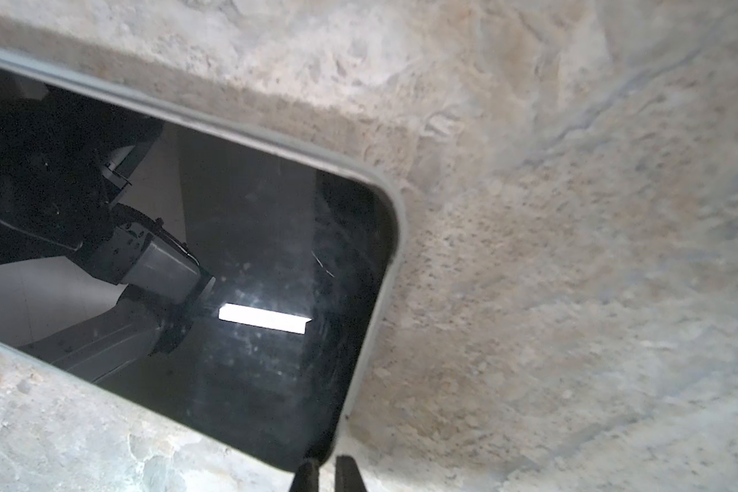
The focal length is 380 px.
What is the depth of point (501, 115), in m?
0.08
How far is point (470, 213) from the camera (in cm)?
9.0
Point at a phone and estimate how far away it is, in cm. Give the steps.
Pixel: (116, 193)
Endpoints: (45, 363), (137, 93)
Span in pixels = sqrt((137 - 45)^2 + (363 - 93)^2) = 285 px
Actual span ≈ 8.1 cm
Distance from the camera = focal length * actual span / span in pixels = 380 * 8.1 / 285 = 10.8 cm
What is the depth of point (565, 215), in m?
0.09
